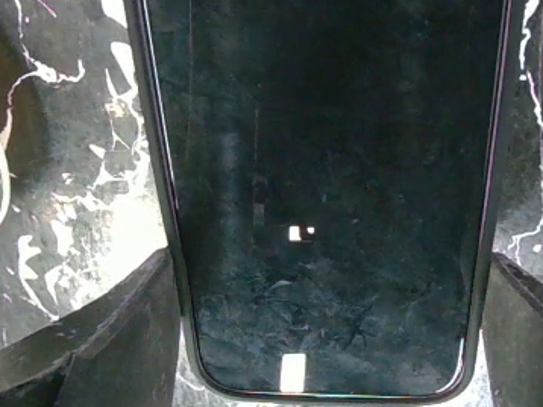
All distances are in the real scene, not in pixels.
distance from the spot at pixel (376, 339) to the spot at pixel (542, 69) is roughly 76 mm
The camera sees the spot at pixel (61, 47) at a depth of 166 mm.
Looking at the spot at pixel (376, 339) and the spot at pixel (542, 69), the one further back is the spot at pixel (376, 339).
The distance from the camera to the spot at pixel (425, 284) is 138 mm.
From the viewpoint of this photo, the spot at pixel (288, 313) is 147 mm away.
Between the spot at pixel (299, 5) and the spot at pixel (222, 304), the more distant from the lens is the spot at pixel (222, 304).
The segment joining the spot at pixel (288, 313) and the spot at pixel (222, 304) has a length of 16 mm.
